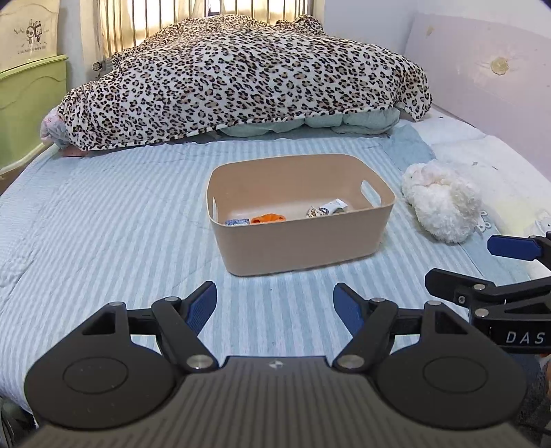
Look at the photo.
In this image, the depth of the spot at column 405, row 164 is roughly 29.2 in.
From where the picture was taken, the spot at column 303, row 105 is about 31.0 in away.
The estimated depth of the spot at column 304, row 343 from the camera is 12.8 in.
